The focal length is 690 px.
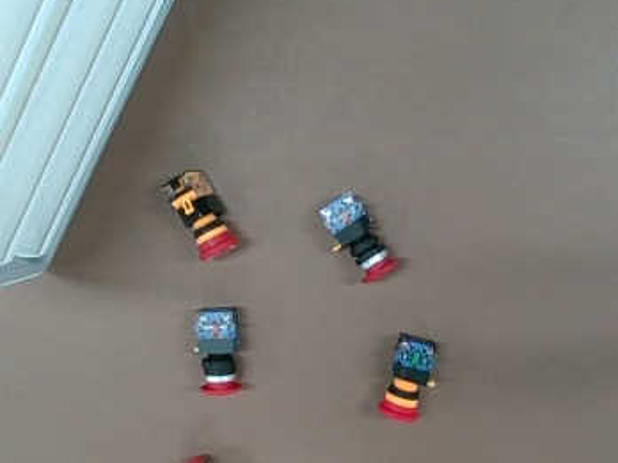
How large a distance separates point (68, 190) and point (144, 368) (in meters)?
0.18

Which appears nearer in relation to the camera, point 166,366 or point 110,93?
point 110,93

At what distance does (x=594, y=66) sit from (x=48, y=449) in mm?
616

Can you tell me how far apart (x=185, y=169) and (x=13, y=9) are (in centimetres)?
24.4

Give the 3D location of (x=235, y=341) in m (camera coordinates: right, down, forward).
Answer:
(-0.067, 0.101, 0.625)

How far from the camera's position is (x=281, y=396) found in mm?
641

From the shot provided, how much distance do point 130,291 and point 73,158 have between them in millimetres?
131

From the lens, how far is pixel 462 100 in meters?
0.61

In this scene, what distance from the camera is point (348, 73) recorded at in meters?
0.62

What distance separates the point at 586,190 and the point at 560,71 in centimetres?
10.6

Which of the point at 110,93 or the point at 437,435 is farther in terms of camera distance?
the point at 437,435

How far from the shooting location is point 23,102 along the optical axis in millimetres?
465

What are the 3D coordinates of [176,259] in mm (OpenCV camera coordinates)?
(-121, 27, 637)

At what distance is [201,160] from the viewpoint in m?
0.63

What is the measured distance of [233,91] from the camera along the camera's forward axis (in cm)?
62.4

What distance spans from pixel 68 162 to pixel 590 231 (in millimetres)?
457

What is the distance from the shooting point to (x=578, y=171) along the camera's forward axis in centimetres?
61.3

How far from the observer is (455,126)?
0.62 meters

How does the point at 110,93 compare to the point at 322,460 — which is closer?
the point at 110,93

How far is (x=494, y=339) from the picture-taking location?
627 millimetres

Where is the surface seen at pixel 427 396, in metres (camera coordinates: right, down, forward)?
(0.111, 0.156, 0.634)
